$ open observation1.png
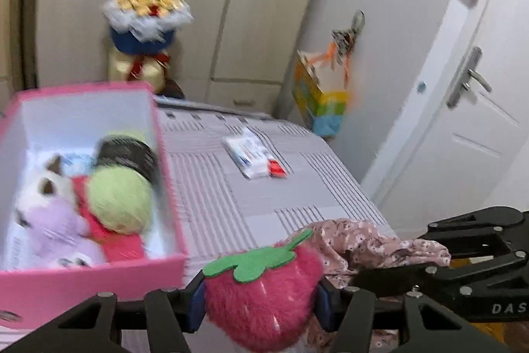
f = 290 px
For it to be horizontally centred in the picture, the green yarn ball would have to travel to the right.
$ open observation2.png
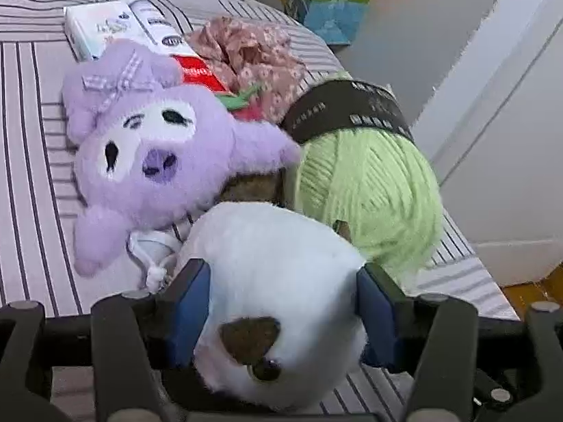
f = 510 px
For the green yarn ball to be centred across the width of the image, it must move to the left.
